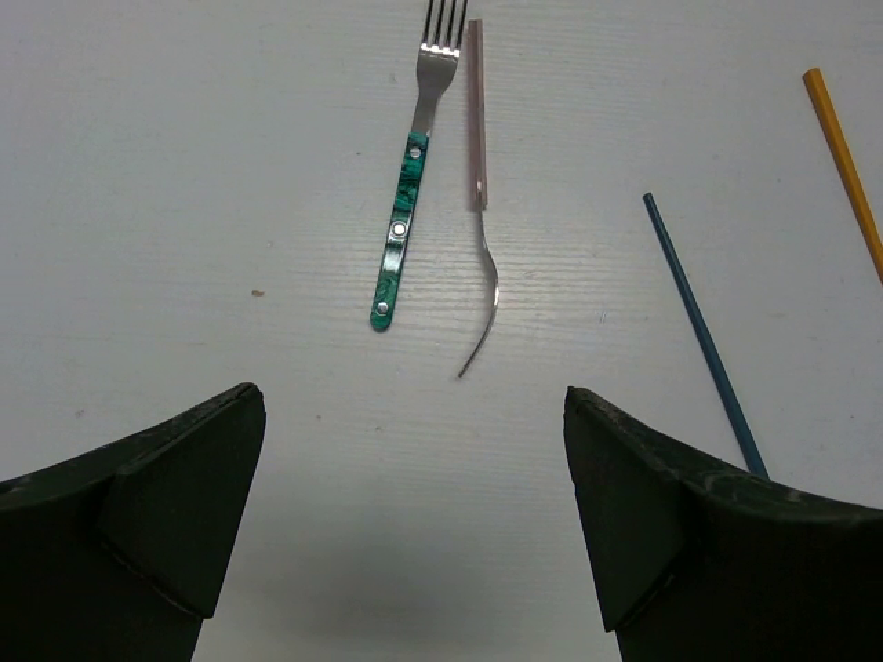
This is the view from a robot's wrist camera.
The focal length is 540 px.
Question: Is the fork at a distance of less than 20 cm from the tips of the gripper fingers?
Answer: No

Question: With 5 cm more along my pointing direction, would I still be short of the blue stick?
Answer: Yes

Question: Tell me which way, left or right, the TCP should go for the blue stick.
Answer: Right

